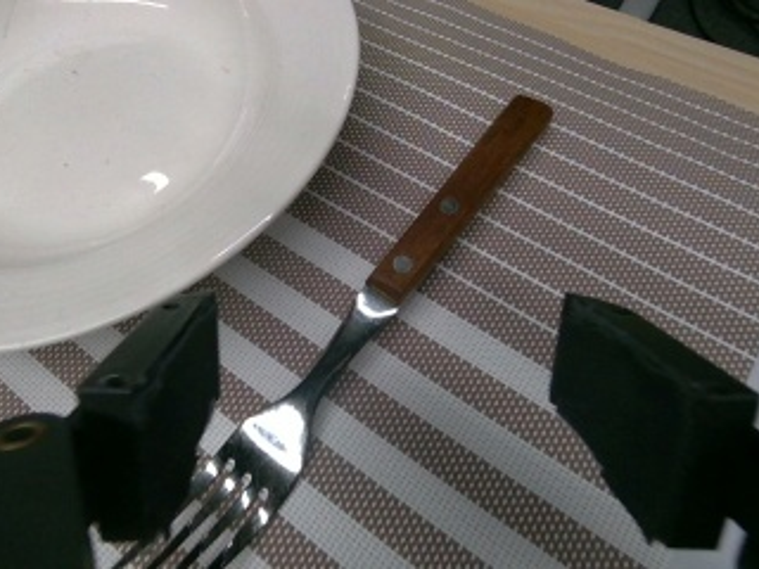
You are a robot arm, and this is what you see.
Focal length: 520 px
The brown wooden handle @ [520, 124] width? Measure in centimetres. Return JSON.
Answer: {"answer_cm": 1.4}
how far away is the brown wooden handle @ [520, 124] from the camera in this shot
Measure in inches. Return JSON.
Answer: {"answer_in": 7.2}
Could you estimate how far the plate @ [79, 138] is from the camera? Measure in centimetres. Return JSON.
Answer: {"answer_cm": 19.9}
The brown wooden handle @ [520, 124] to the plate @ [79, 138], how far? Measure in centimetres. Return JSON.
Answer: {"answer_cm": 16.6}
